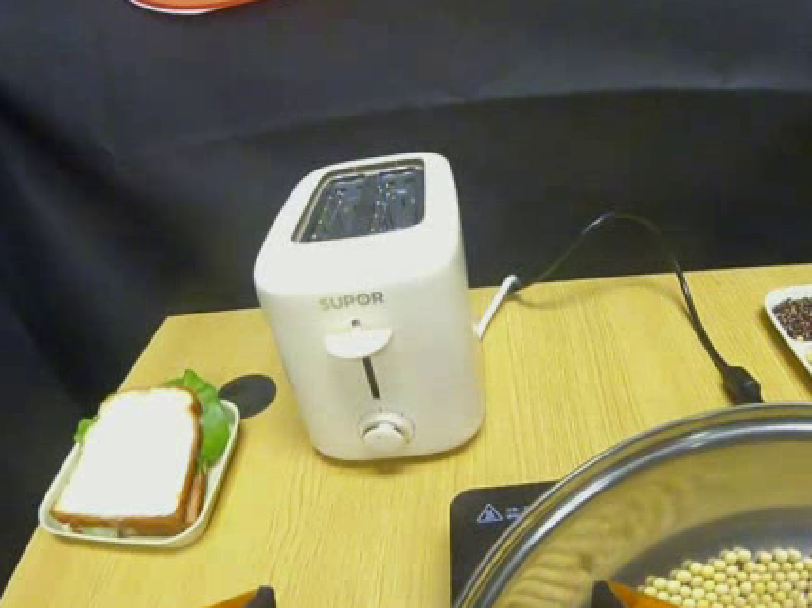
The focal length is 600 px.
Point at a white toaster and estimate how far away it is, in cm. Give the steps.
Pixel: (360, 264)
Opposite edges: (269, 325), (467, 296)
Apparent size = √((467 − 269)² + (325 − 296)²) = 200 px
Real size ≈ 10.8 cm
Depth = focal length × real size ÷ apparent size = 600 × 10.8 ÷ 200 = 32.4 cm
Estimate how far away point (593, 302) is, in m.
0.53
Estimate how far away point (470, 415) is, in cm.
37.5
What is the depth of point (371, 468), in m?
0.38
